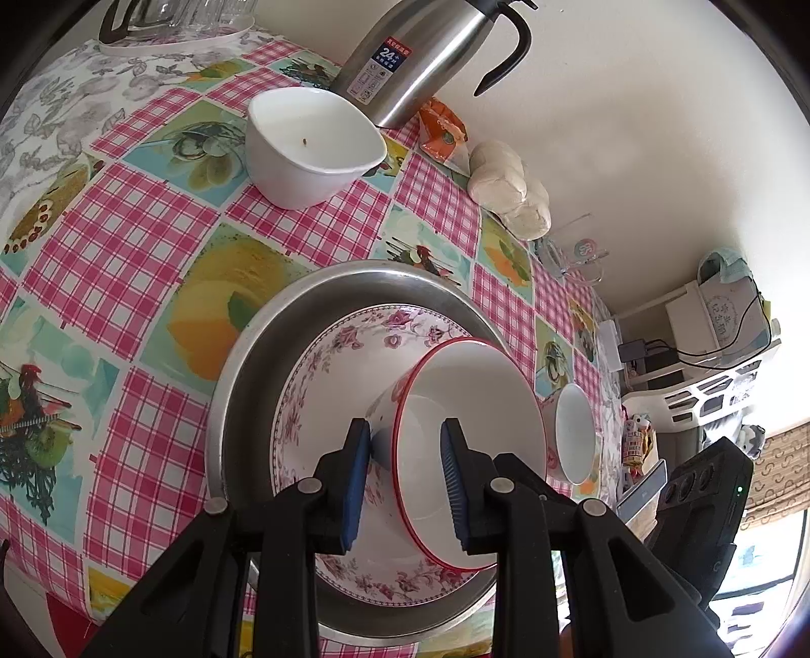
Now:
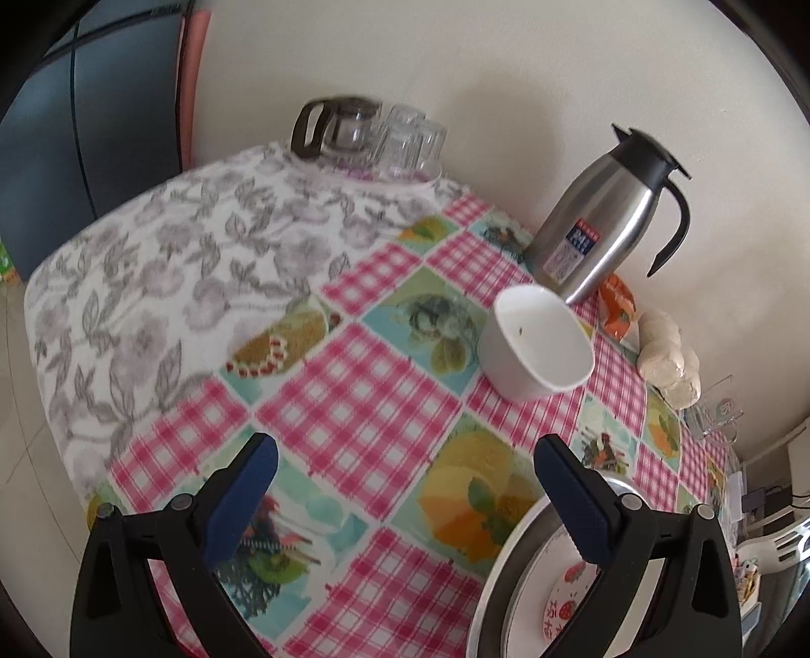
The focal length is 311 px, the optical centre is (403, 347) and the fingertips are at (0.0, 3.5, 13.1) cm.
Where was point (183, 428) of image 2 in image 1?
out of view
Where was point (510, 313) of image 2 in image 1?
[268, 110]
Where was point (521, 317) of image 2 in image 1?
[288, 115]
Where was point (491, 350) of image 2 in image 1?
[253, 152]
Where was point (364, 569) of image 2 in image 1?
[123, 426]
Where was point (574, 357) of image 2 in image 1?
[358, 147]
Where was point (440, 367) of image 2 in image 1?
[199, 183]
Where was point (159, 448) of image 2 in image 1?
out of view
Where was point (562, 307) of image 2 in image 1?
[348, 106]
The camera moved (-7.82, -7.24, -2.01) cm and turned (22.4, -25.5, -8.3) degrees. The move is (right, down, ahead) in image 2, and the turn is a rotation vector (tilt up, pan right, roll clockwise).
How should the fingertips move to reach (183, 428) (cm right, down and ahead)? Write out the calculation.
In image 1: out of view, so can't triangulate
Estimated depth ≈ 18.0 cm
Right of the camera ≈ -16.1 cm
Down from the camera ≈ 5.9 cm
Offset = (right, down, depth) − fingertips = (-16.1, 5.9, 18.0) − (0.0, 3.5, 13.1) = (-16.1, 2.4, 4.9) cm
Between the fingers? no
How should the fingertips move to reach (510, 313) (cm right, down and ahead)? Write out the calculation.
In image 1: (268, 110)
Lens distortion: too large to triangulate
Estimated depth ≈ 30.9 cm
Right of the camera ≈ 11.1 cm
Down from the camera ≈ -3.6 cm
Offset = (right, down, depth) − fingertips = (11.1, -3.6, 30.9) − (0.0, 3.5, 13.1) = (11.1, -7.1, 17.8) cm
Between the fingers? no
